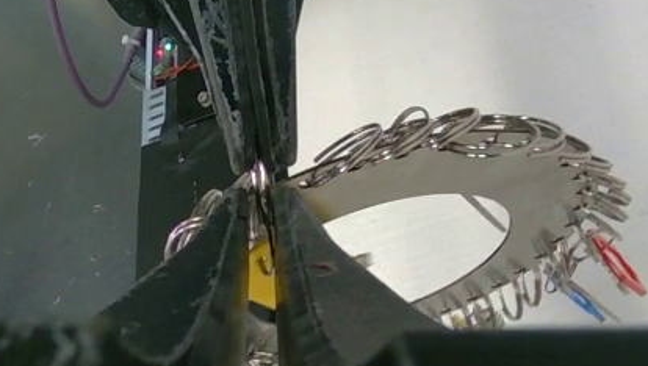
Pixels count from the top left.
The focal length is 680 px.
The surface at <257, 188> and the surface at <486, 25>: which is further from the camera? The surface at <486, 25>.
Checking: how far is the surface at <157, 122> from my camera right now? 61.2 centimetres.
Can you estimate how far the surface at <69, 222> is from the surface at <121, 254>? 8.3 centimetres.
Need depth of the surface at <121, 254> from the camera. 58.5 centimetres.
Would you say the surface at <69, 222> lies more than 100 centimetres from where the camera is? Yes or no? No.
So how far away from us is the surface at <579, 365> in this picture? 3.4 centimetres.
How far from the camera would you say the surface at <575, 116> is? 43.5 centimetres.
